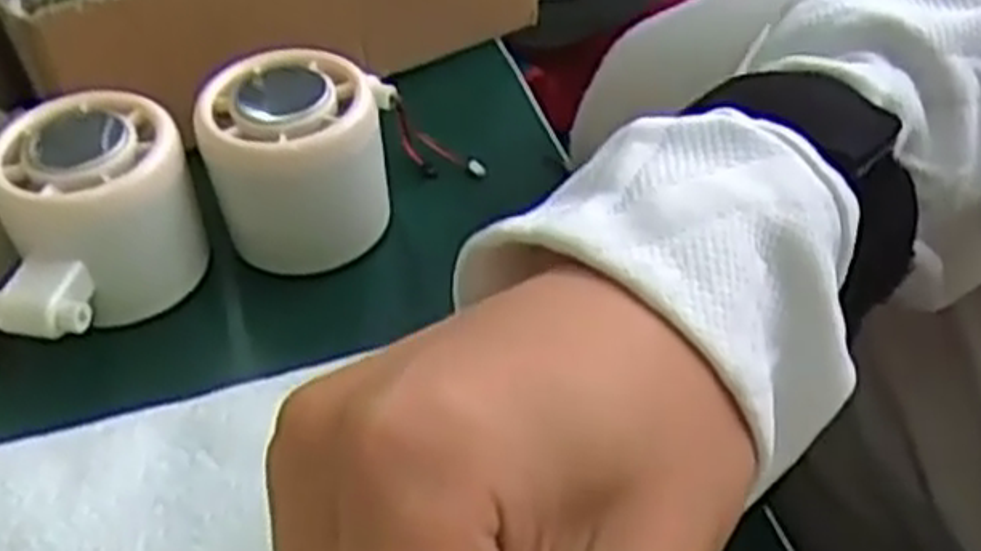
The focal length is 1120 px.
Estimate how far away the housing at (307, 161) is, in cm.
37.4
